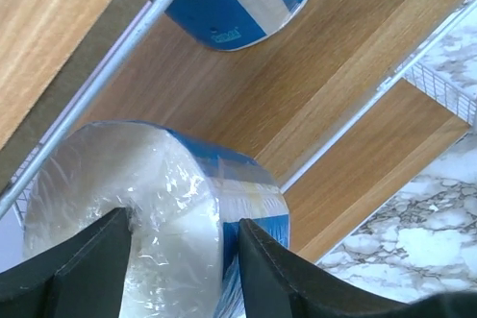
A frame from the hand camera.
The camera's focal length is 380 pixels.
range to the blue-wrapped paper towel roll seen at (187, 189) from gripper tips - 21 millimeters
